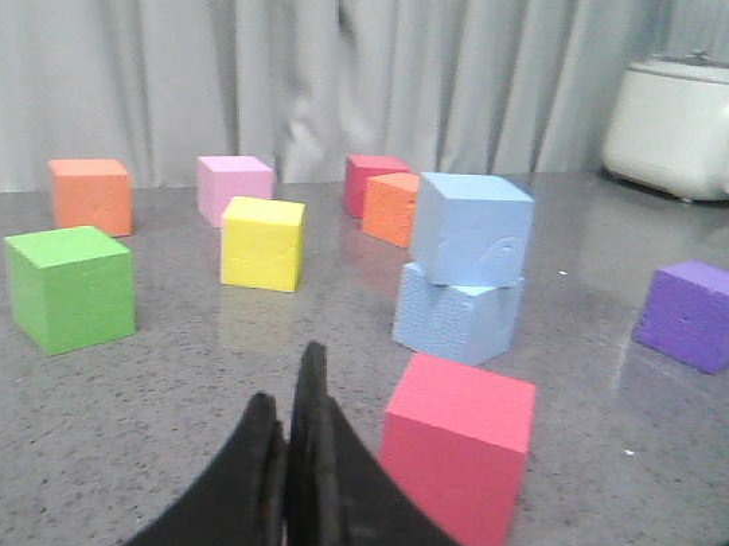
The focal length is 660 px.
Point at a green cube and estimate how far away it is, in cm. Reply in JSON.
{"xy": [70, 275], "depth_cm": 41.0}
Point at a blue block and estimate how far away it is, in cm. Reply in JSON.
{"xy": [474, 218], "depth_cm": 41.9}
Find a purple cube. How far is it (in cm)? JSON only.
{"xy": [685, 312], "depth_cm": 48.8}
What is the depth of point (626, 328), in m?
0.54
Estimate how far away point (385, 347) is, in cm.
47.7
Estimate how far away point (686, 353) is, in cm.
49.1
